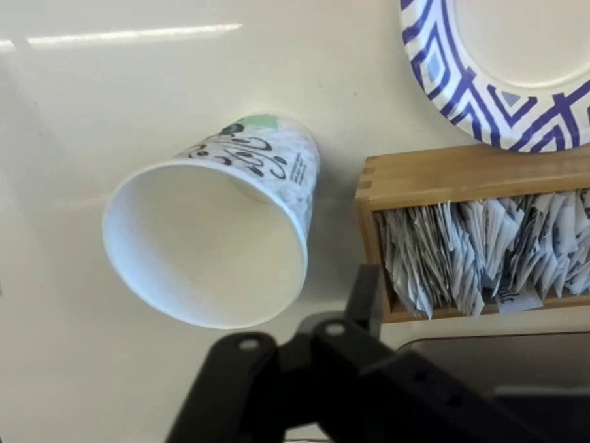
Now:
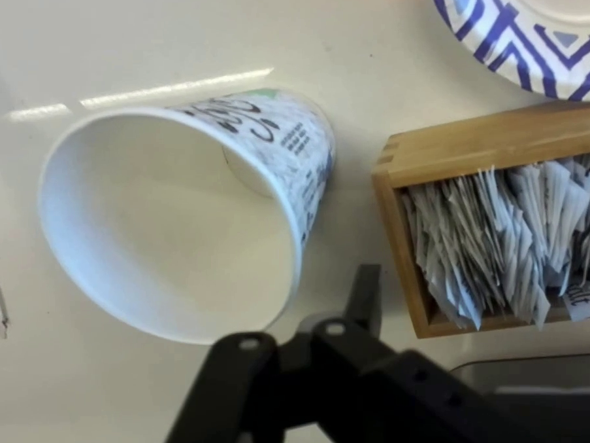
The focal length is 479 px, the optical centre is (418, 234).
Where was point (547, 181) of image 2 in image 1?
[488, 213]
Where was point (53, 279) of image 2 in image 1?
[46, 258]
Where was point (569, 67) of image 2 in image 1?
[511, 124]
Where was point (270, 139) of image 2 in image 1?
[283, 176]
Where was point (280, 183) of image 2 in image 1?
[293, 214]
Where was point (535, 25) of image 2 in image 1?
[488, 85]
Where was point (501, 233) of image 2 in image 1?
[452, 251]
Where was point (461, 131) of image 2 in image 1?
[425, 163]
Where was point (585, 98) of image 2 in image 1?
[521, 150]
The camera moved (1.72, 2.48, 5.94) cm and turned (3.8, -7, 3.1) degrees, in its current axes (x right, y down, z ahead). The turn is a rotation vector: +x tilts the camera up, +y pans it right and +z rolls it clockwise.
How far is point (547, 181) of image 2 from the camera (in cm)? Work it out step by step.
In image 1: (488, 213)
Lens distortion: small
Corrected for the turn = (488, 213) rotated by (-3.8, 7, -3.1) degrees = (549, 239)
Parallax in y = 239 - 181 = 58 px
Pixels from centre = 239 - 234 = 5 px
Depth = (focal length * move down - pixels from centre * move ahead) / parallax = (479 * 2.48 - 5 * 5.94) / 58 = (1187.92 - 29.7) / 58 = 1158.22 / 58 = 20.0 cm
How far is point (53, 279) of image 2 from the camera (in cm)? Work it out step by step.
In image 1: (46, 258)
Lens distortion: small
Corrected for the turn = (46, 258) rotated by (-3.8, 7, -3.1) degrees = (133, 304)
Parallax in x = 133 - 53 = 80 px
Pixels from centre = 133 - 418 = -285 px
Depth = (focal length * move right - pixels from centre * move ahead) / parallax = (479 * 1.72 - (-285) * 5.94) / 80 = (823.88 - (-1692.9)) / 80 = 2516.78 / 80 = 31.5 cm
